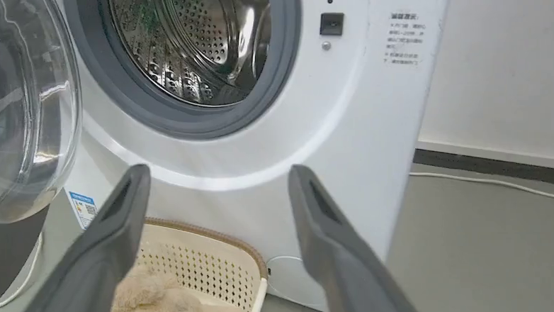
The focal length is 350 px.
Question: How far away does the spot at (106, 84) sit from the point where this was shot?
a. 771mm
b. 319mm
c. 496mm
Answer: c. 496mm

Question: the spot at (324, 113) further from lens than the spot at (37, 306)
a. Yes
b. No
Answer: a. Yes

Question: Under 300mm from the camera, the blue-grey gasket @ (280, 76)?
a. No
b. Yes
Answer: a. No

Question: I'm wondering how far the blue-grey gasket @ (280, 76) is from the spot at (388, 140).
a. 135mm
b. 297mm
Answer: a. 135mm

